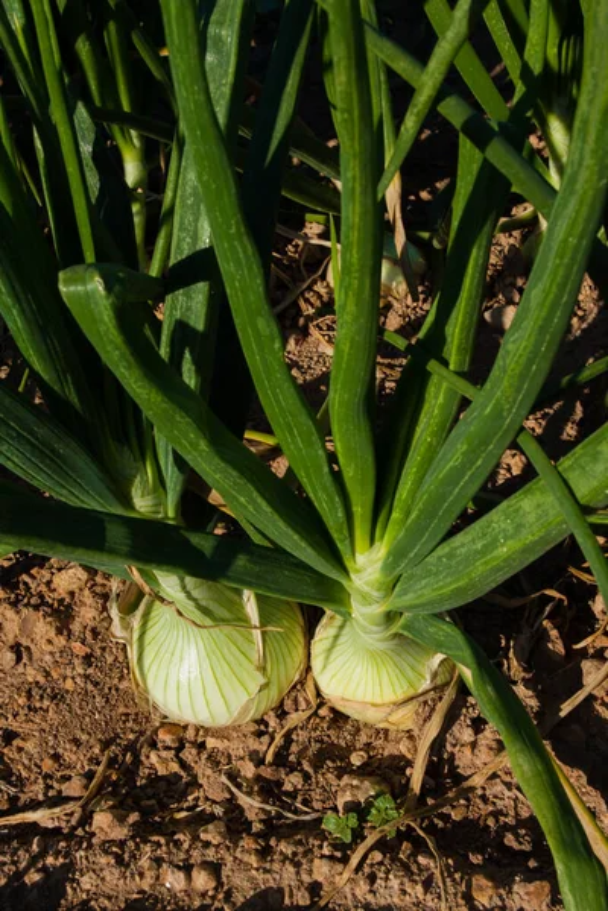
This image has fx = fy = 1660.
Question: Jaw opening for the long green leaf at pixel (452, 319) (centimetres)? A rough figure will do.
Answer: ~2 cm

